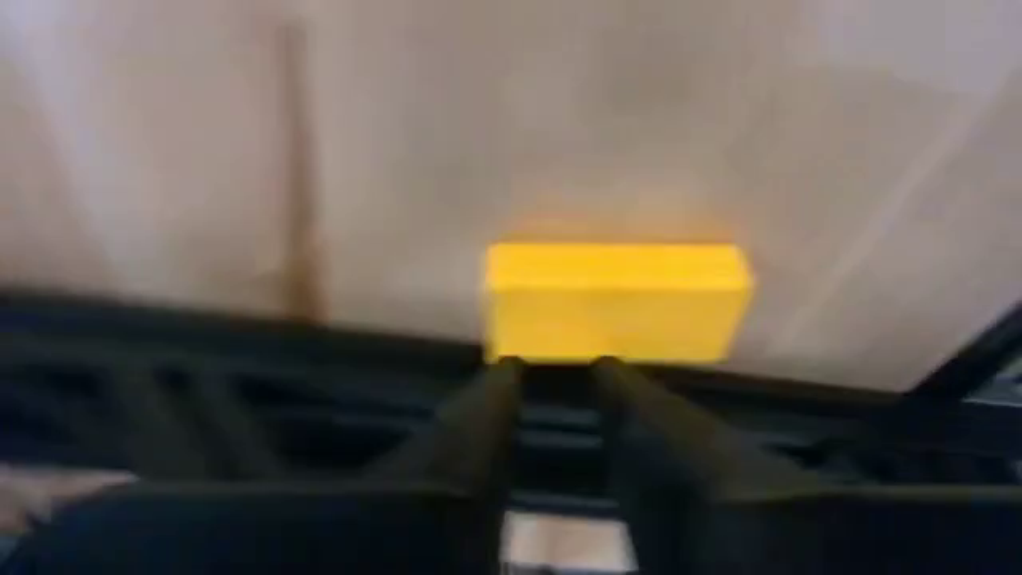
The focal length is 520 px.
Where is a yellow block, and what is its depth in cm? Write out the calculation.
Pixel: (636, 302)
Edges: (489, 302), (746, 304)
Apparent size = sqrt((746 - 489)^2 + (304 - 302)^2) = 257 px
Real size: about 6.0 cm
Distance = focal length * real size / apparent size = 520 * 6.0 / 257 = 12.1 cm
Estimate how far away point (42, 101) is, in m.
0.11
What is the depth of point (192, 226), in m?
0.14
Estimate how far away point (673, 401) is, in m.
0.08
